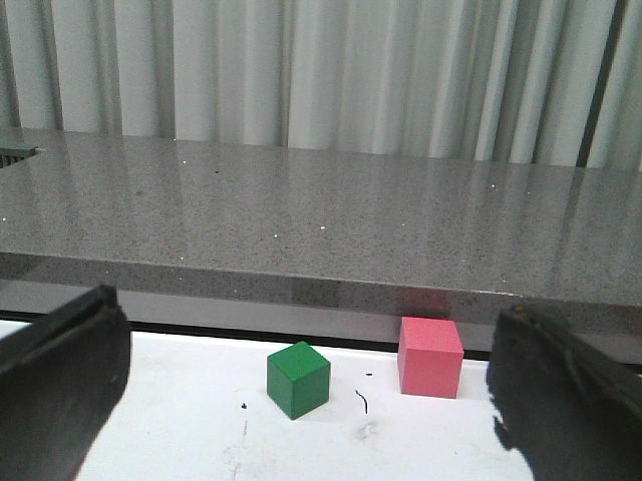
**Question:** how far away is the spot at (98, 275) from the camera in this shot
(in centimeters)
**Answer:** About 60.6 cm.

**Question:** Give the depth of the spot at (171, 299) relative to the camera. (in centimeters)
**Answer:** About 61.1 cm.

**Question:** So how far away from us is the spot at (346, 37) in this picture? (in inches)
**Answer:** About 43.4 in.

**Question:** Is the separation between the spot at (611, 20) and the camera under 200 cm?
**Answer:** Yep.

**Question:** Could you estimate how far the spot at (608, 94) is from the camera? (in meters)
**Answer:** About 1.080 m.

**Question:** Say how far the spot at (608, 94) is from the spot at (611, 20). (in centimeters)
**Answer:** About 15.3 cm.

